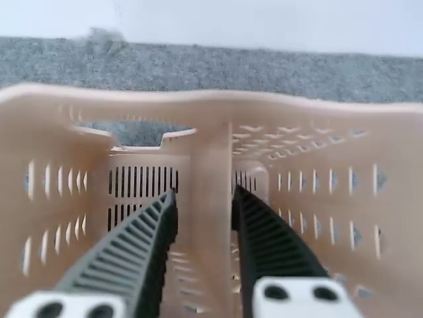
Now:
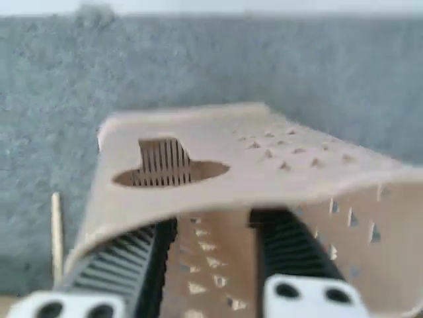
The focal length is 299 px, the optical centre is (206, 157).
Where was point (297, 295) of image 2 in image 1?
on the gripper
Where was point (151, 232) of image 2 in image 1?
on the gripper
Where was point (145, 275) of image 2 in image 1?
on the gripper
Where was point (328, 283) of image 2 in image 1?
on the gripper
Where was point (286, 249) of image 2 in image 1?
on the gripper
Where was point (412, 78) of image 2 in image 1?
out of view
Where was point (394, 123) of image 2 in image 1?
out of view
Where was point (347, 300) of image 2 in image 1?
on the gripper
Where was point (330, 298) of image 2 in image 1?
on the gripper
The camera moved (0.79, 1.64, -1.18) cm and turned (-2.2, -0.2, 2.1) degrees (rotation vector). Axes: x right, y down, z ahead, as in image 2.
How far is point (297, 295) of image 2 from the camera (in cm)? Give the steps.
Same point in image 1: it moves with the camera, so can't triangulate
Depth by eye: about 7.5 cm
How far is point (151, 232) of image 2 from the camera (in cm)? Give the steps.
Same point in image 1: it moves with the camera, so can't triangulate
Depth by eye: about 10.4 cm
